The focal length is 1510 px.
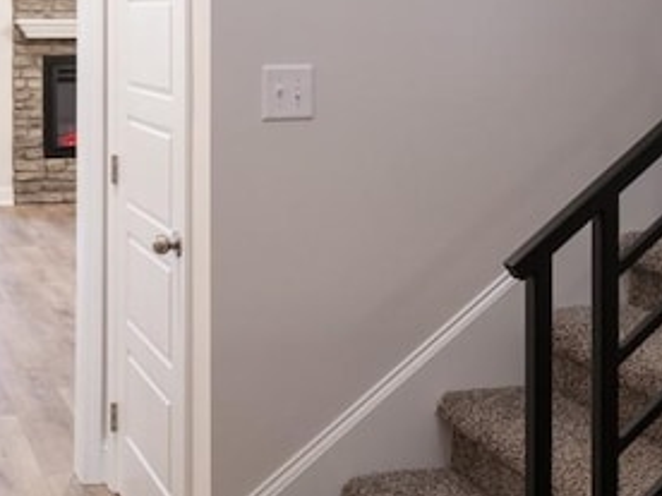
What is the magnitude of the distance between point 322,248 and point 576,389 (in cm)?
70

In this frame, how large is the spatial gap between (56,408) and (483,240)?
2.69 m

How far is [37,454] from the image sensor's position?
5.16 meters

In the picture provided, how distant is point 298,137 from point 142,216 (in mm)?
870

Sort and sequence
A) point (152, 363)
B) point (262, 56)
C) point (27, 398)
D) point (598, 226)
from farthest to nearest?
point (27, 398), point (152, 363), point (262, 56), point (598, 226)

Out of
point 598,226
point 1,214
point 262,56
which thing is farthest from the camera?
point 1,214

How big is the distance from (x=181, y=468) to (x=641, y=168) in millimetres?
1697

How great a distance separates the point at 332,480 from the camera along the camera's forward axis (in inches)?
140

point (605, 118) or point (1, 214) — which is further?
point (1, 214)

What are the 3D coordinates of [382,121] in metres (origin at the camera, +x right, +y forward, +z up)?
(0.12, 3.50, 0.30)

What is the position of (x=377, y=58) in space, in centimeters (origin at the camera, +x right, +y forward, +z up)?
(11, 348, 44)

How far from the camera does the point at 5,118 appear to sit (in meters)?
12.4

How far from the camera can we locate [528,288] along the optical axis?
244cm

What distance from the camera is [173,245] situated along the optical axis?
370cm

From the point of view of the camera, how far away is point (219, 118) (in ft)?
11.0

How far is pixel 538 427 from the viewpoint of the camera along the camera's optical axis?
7.90 feet

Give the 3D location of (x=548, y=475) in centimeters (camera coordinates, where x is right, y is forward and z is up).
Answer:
(35, 243, -36)

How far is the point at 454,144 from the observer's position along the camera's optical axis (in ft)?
11.7

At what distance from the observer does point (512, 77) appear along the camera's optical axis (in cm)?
358

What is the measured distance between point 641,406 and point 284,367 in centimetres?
80

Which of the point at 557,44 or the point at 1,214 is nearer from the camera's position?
the point at 557,44

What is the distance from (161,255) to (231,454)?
0.60 metres
